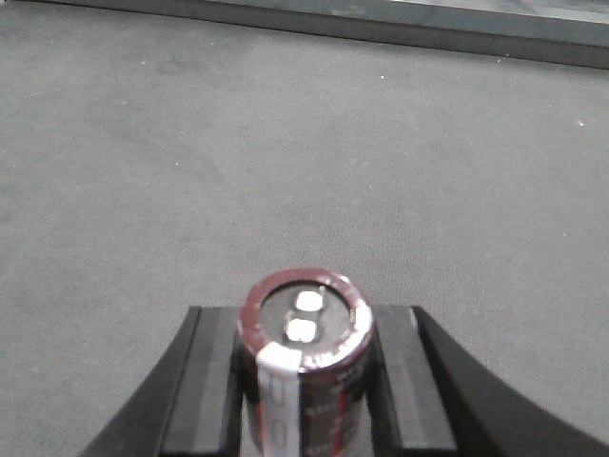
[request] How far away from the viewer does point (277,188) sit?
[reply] 608mm
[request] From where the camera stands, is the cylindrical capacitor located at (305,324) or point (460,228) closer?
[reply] the cylindrical capacitor located at (305,324)
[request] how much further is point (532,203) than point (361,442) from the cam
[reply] 329mm
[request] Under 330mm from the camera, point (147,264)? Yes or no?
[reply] no
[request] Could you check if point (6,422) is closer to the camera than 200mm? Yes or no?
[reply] no
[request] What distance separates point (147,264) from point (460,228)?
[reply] 366mm
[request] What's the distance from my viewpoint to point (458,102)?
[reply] 762mm
